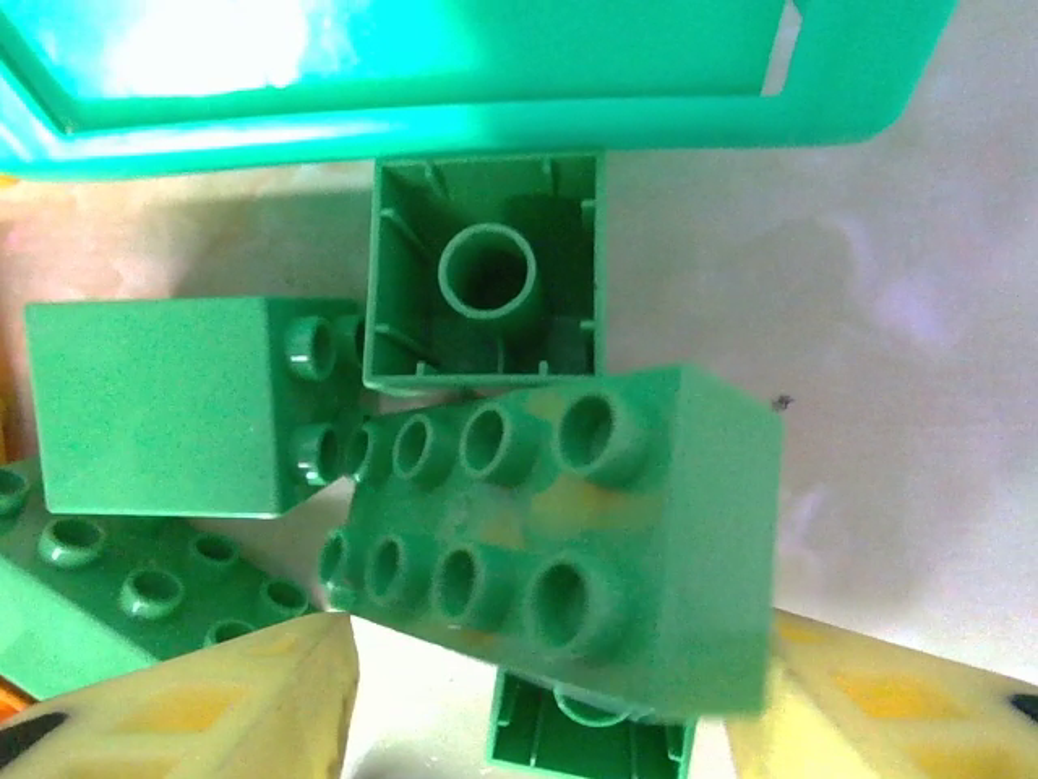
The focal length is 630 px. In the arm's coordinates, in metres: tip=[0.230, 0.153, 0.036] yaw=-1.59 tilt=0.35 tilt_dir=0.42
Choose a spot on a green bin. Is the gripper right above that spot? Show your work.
Green bin: pixel (488, 83)
Spot straight below the gripper: (555, 568)
Gap right in the image ≈ -0.003 m
Gap up in the image ≈ 0.076 m
Image right, in the arm's axes = (cos(yaw), sin(yaw)) = (cos(-1.59), sin(-1.59)) = (-0.019, -1.000)
Image up, in the arm's axes = (-sin(yaw), cos(yaw)) = (1.000, -0.019)
Move = gap right × image right + gap up × image up = -0.003 × (-0.019, -1.000) + 0.076 × (1.000, -0.019) = (0.076, 0.002) m
Target = tip + move = (0.230, 0.153) + (0.076, 0.002) = (0.306, 0.155) m
Distance to move = √(0.076² + 0.002²) = 0.076 m
Lined up (within 0.02 m)? 0.076 ≥ 0.02, so no
